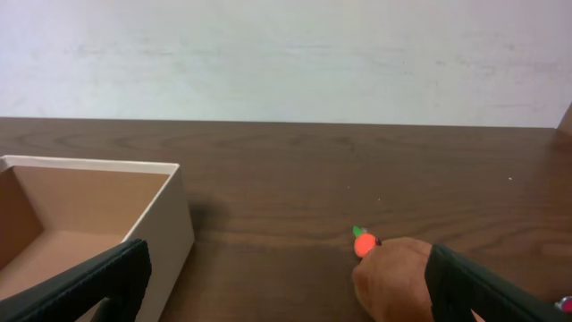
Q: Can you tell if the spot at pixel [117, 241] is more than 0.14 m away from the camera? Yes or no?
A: yes
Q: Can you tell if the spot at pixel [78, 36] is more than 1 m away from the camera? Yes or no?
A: no
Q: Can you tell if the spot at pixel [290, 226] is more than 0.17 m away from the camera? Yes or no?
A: yes
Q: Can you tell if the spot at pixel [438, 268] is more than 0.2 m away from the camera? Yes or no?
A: no
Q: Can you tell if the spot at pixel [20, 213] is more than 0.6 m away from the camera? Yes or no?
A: no
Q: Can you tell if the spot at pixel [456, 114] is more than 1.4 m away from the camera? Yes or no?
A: no
